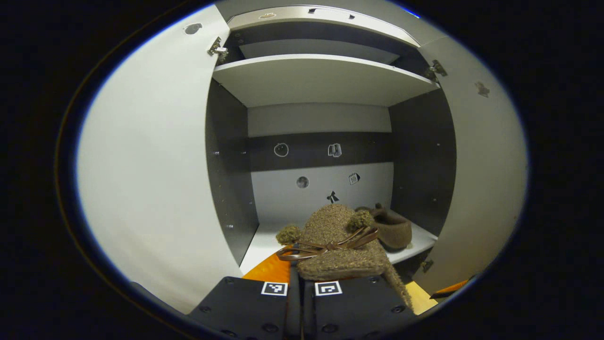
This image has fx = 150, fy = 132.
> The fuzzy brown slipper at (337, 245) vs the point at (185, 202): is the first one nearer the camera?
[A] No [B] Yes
B
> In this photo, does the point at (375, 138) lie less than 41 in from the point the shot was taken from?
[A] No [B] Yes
B
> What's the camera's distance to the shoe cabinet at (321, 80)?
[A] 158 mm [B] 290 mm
B
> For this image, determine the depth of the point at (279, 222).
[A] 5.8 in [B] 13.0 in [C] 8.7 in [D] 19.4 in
D
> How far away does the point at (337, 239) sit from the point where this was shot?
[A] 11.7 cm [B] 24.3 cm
A
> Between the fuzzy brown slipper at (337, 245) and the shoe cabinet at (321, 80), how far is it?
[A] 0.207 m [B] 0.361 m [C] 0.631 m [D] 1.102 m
B
